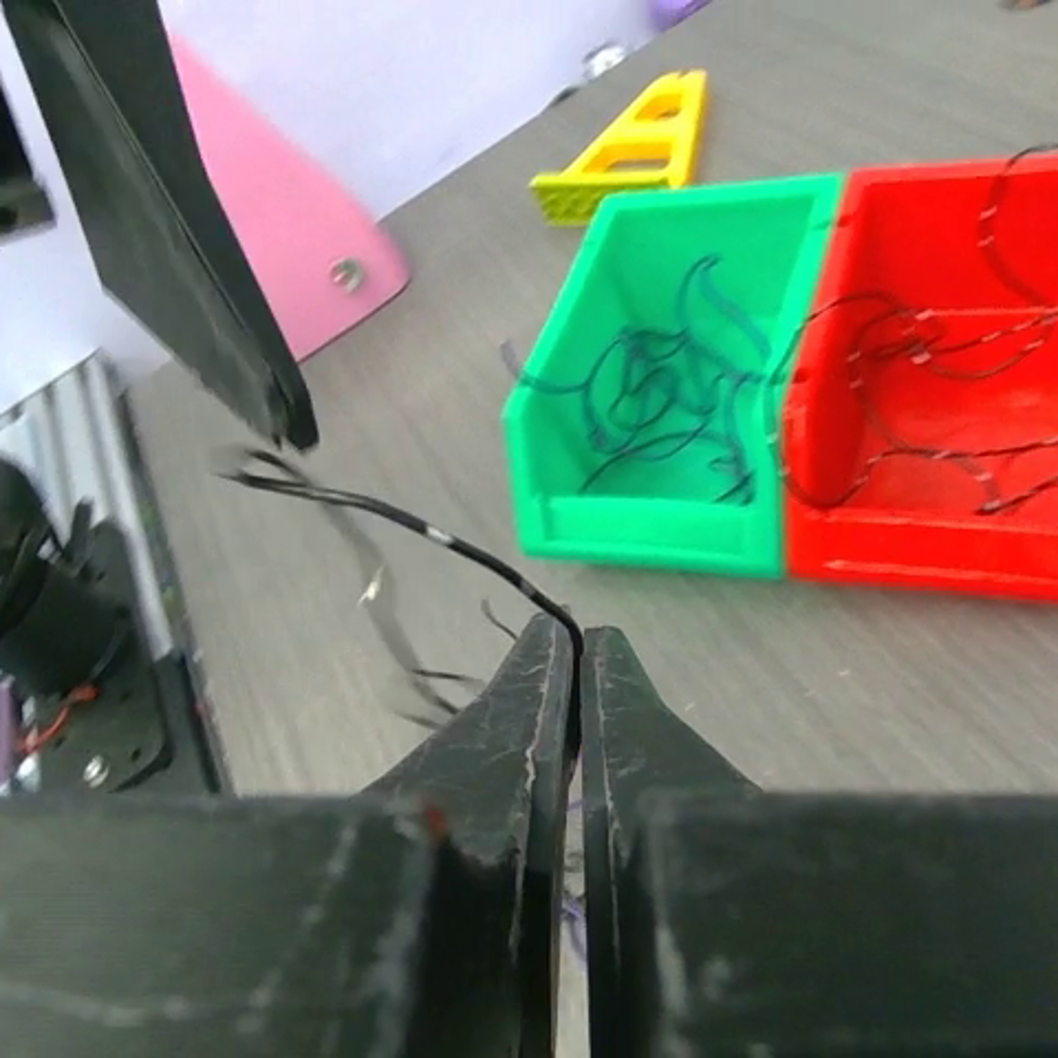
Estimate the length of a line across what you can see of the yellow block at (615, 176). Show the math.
Real span: about 12.2 cm
Edges: (557, 224), (704, 105)
Span in the image = sqrt((704 - 557)^2 + (224 - 105)^2) = 189 px
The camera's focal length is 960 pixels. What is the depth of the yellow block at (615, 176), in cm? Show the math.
Distance from the camera = focal length * real span / span in the image = 960 * 12.2 / 189 = 62.0 cm
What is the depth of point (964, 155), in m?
0.519
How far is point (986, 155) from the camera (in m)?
0.515
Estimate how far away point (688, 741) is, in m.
0.095
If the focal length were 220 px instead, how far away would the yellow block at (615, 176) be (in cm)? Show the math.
Distance from the camera = focal length * real span / span in the image = 220 * 12.2 / 189 = 14.2 cm
